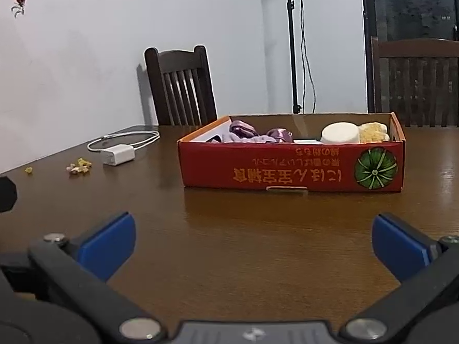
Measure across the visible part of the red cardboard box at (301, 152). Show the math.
True span ≈ 32.4 cm
Edges: (178, 154), (404, 152)
Apparent span = sqrt((404 - 178)^2 + (154 - 152)^2) = 226 px
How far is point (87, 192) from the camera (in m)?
0.581
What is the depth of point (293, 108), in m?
2.113
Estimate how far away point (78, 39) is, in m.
0.933
